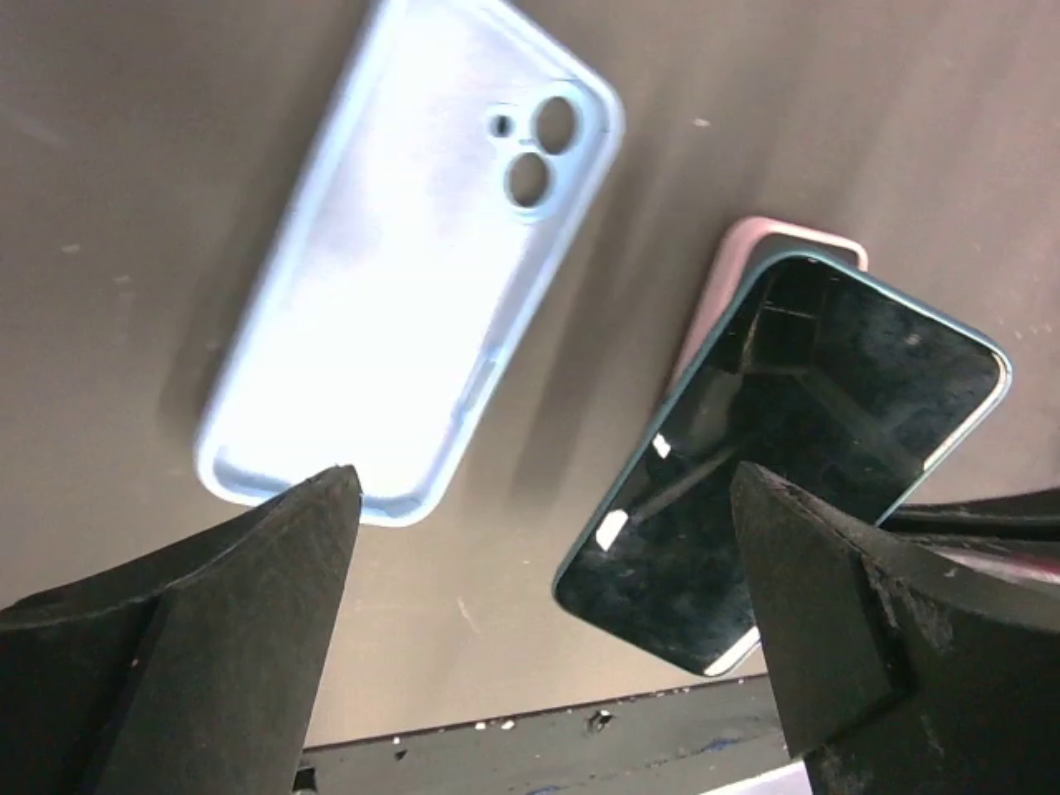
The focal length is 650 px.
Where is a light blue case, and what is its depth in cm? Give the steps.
Position in the image: (406, 274)
Edge pixels: (287, 212), (524, 331)
Size in pixels = sqrt((524 - 287)**2 + (331 - 212)**2) = 265 px
Physical size ~ 8.4 cm
Depth = focal length * physical size / size in pixels = 650 * 8.4 / 265 = 20.6 cm
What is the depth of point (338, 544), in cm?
13.6
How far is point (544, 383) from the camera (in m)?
0.238
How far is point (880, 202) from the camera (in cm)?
27.6
